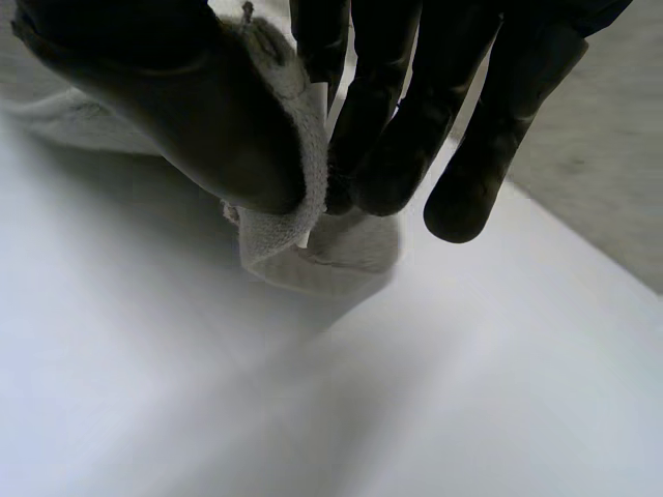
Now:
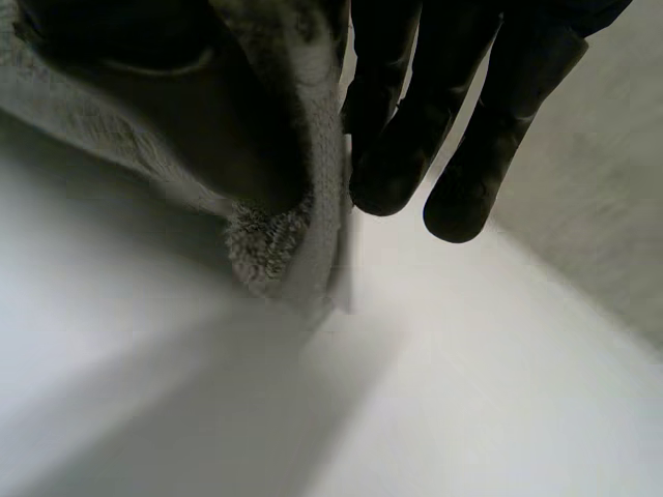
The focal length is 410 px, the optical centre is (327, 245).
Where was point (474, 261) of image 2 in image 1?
[568, 303]
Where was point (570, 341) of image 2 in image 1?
out of view
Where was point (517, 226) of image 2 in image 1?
[626, 256]
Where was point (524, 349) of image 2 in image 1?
[624, 413]
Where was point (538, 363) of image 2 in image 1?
[641, 432]
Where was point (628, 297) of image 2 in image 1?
out of view
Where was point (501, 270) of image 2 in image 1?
[602, 313]
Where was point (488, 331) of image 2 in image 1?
[578, 390]
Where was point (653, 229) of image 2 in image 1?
out of view
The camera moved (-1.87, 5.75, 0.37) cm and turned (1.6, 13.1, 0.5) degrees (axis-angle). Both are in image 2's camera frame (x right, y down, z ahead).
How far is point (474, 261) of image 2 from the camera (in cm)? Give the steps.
Match in image 1: (568, 303)
Lens distortion: small
With the camera's turn undone = (568, 303) rotated by (-1.6, -13.1, -0.5) degrees = (456, 307)
Parallax in y = 307 - 261 = 46 px
Pixels from centre = 307 - 245 = 62 px
Depth = (focal length × move down - pixels from centre × move ahead) / parallax = (410 × 5.75 - 62 × 0.37) / 46 = (2357.5 - 22.94) / 46 = 2334.56 / 46 = 50.8 cm
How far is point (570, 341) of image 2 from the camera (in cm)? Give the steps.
Match in image 1: out of view, so can't triangulate
Depth ≈ 47.3 cm
